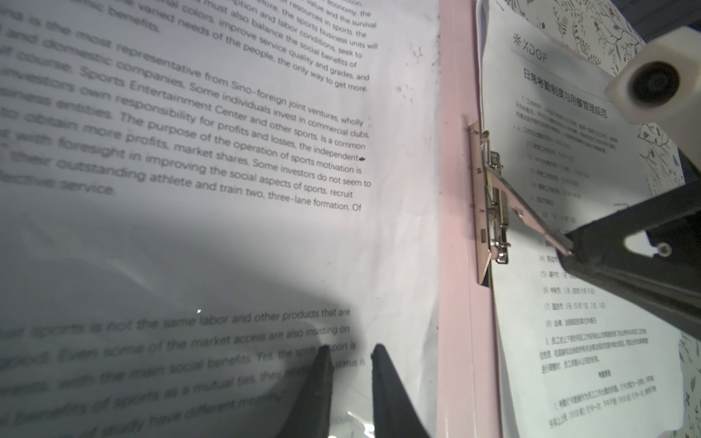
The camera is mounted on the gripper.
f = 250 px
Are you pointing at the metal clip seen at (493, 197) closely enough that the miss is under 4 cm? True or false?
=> false
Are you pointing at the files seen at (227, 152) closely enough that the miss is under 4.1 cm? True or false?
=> false
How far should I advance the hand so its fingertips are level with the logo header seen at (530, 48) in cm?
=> about 17.8 cm
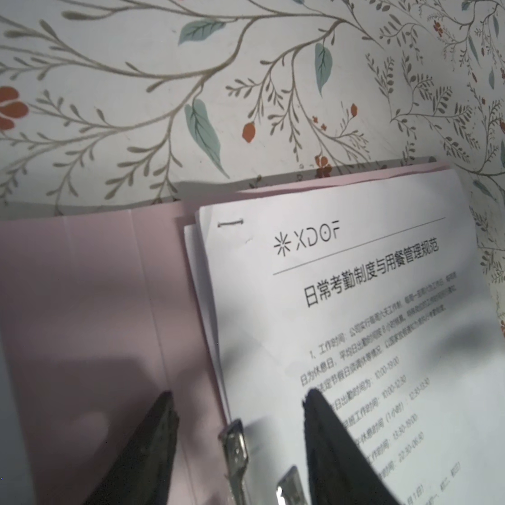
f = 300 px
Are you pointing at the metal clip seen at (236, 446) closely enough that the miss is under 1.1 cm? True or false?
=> false
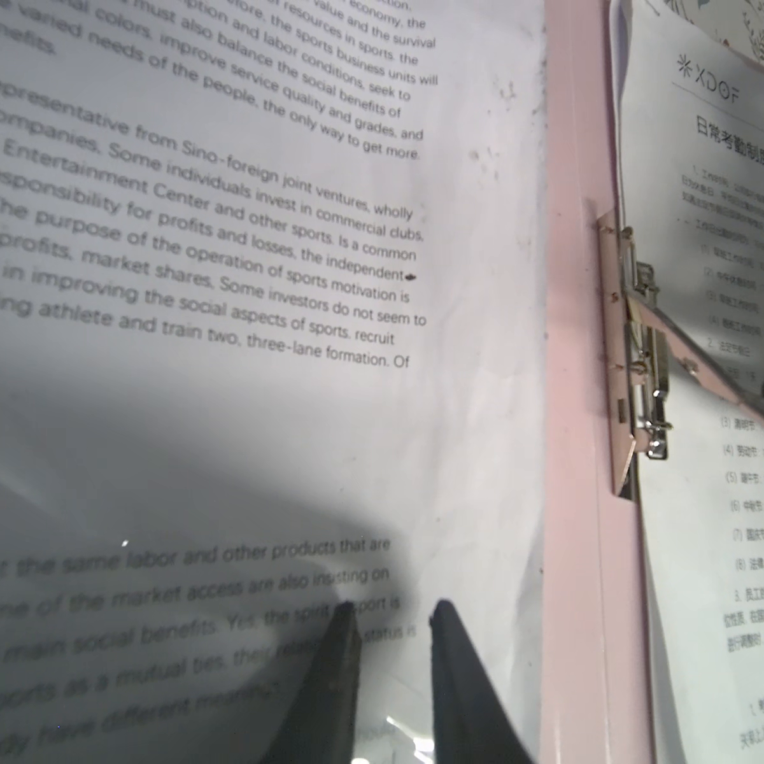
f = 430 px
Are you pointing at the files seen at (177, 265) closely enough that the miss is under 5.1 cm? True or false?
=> false
